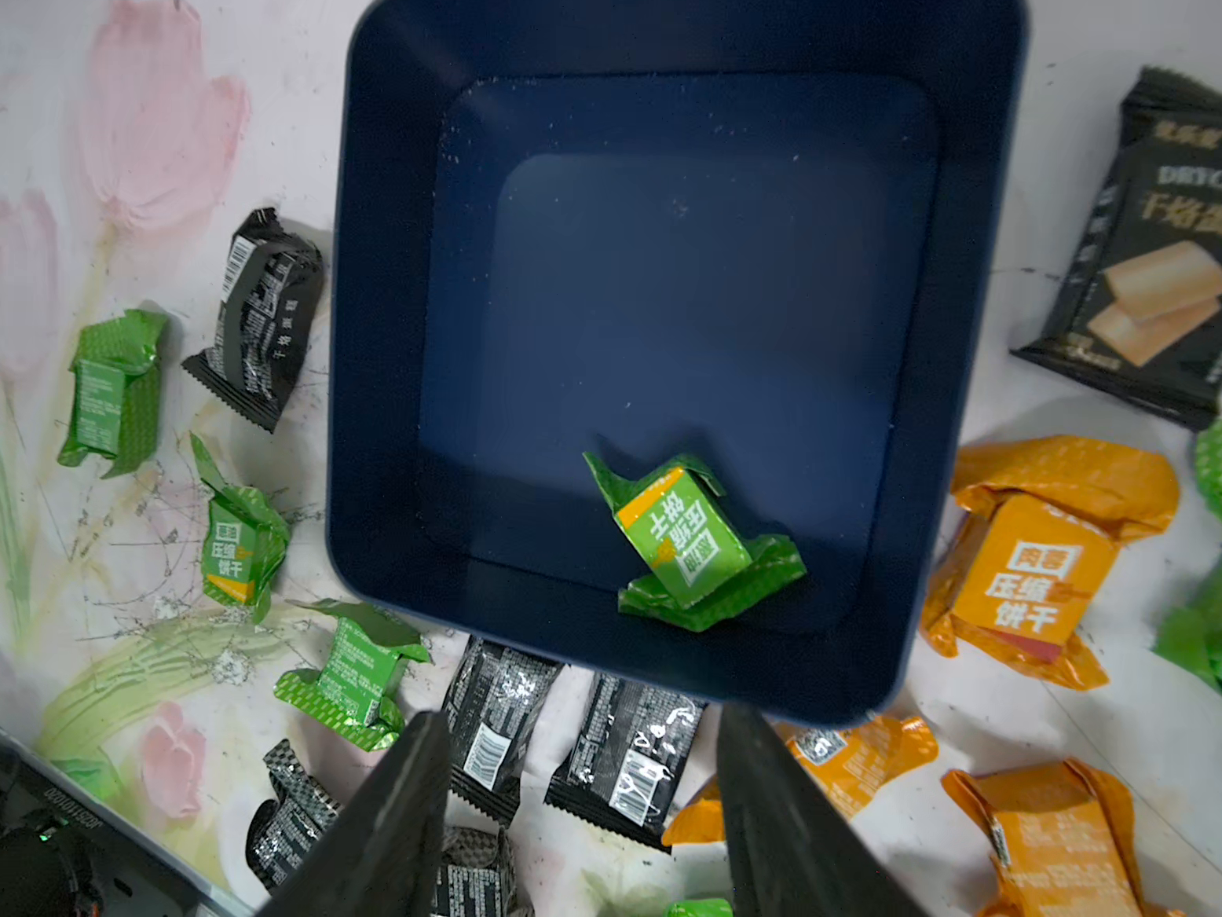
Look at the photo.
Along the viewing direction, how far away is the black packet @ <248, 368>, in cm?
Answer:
Looks like 23.3 cm.
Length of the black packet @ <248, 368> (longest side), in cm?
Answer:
About 7.9 cm.
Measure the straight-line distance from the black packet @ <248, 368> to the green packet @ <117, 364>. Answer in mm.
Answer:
Straight line: 96 mm.
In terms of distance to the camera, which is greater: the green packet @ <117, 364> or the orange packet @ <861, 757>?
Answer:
It's the green packet.
